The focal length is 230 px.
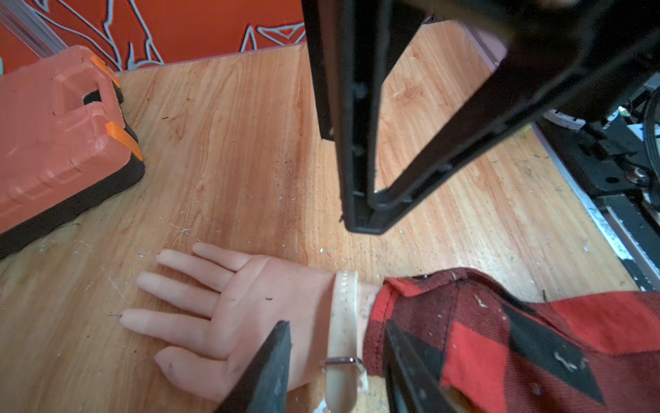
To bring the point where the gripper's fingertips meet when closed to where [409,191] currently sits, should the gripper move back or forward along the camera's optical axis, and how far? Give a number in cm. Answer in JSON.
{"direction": "back", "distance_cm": 1.7}

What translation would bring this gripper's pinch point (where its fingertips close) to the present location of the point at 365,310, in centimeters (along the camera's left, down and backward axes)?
(-1.8, 1.0, -4.0)

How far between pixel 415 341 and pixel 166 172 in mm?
309

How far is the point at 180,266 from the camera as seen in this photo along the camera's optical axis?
0.195m

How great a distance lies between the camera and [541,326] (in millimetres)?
115

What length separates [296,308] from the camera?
5.92 inches

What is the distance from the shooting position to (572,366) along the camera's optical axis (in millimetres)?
103

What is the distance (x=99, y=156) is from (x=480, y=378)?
13.58 inches

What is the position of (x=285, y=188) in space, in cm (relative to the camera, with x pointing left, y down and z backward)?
(5.2, -1.2, -24.9)

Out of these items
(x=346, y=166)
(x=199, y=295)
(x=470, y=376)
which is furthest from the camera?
(x=199, y=295)

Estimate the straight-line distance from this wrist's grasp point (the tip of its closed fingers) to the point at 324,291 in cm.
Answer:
5.7

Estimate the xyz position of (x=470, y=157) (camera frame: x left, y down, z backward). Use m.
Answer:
(-0.044, -0.013, -0.074)

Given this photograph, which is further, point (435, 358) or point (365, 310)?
point (365, 310)

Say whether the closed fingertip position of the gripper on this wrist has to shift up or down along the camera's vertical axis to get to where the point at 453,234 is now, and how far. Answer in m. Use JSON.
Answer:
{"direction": "up", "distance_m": 0.021}

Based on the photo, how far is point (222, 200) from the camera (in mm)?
249

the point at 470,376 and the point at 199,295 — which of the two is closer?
the point at 470,376

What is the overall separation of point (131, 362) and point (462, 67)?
1.518ft

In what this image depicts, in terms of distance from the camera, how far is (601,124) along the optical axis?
23.4cm

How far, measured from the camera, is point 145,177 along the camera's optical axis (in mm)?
278

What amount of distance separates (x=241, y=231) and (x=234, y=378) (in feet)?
0.392

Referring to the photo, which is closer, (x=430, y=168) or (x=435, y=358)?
(x=430, y=168)

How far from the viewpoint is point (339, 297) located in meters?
0.136

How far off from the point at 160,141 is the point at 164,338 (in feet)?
0.793

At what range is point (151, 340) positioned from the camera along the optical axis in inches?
7.36

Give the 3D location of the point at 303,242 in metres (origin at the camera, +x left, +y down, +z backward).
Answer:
(0.028, 0.037, -0.215)

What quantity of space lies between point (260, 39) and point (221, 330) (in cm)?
50.8

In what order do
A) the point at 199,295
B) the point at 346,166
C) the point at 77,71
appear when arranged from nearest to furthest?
the point at 346,166
the point at 199,295
the point at 77,71
